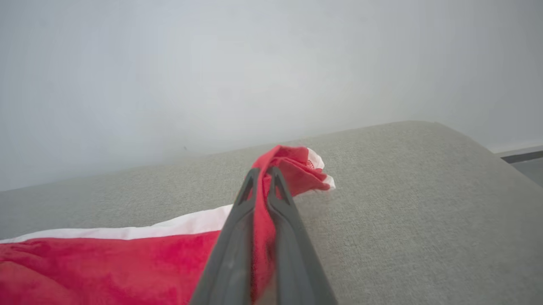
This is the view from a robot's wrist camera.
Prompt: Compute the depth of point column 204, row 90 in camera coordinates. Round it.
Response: Estimated at 44 cm.

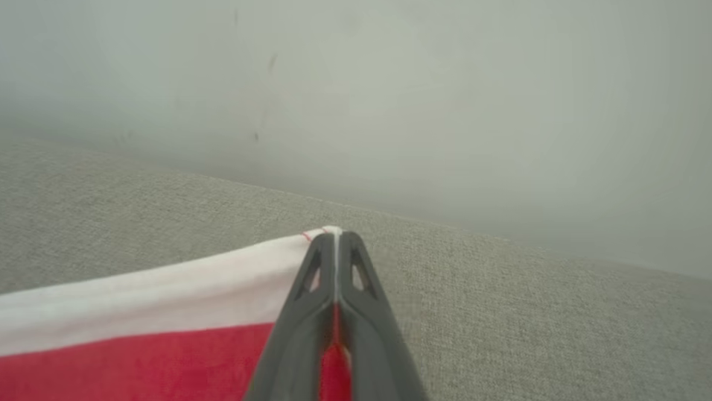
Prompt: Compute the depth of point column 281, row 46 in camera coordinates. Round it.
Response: Estimated at 33 cm.

